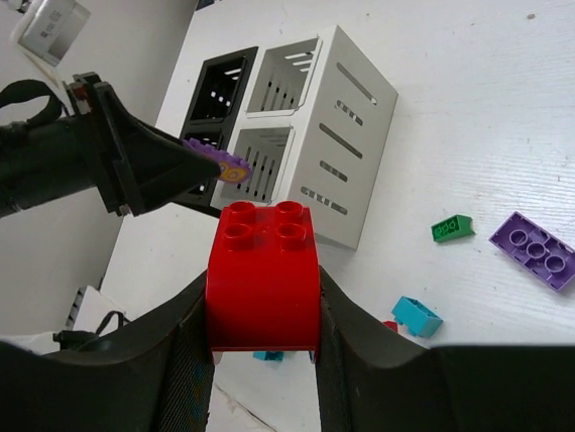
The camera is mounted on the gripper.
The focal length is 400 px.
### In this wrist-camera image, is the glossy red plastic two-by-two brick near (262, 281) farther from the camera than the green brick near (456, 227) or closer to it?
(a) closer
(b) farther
a

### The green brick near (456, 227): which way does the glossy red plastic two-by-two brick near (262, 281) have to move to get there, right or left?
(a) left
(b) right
b

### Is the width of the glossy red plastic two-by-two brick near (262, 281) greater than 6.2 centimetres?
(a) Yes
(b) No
b

